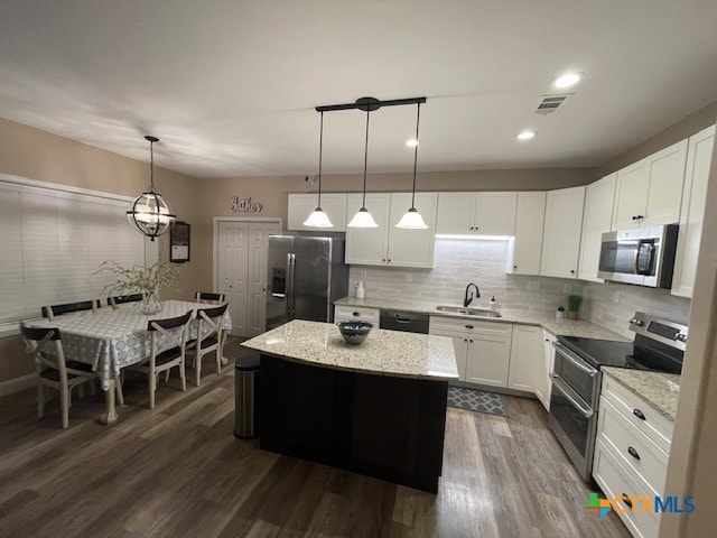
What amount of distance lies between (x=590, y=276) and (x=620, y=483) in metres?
1.79

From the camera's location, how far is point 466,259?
12.8 ft

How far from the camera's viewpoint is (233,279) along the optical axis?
16.5 ft

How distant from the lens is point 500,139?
2779 mm

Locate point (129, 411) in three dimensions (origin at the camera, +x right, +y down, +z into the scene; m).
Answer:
(-2.18, 1.36, 2.76)

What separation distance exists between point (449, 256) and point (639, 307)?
194 cm

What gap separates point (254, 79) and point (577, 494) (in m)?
3.59

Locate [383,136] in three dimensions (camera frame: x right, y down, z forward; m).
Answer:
(0.24, -1.29, 2.81)

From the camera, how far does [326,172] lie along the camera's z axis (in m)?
4.25

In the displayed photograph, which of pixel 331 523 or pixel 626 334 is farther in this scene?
pixel 626 334

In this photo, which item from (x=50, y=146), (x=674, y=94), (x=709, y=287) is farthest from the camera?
(x=50, y=146)

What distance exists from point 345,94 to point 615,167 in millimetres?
3023

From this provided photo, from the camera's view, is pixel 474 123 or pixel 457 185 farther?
pixel 457 185

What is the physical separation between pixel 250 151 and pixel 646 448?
13.6 feet

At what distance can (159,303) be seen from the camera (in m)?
3.55

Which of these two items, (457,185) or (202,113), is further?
(457,185)

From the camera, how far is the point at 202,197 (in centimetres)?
505

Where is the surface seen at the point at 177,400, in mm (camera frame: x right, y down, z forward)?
(-1872, 1362, 3004)

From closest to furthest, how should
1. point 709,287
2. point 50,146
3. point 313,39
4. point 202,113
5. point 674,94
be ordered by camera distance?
point 709,287
point 313,39
point 674,94
point 202,113
point 50,146

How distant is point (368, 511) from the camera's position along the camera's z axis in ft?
5.98

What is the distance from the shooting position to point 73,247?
11.2ft

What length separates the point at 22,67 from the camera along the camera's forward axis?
75.1 inches

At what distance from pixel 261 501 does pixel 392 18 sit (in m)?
2.83
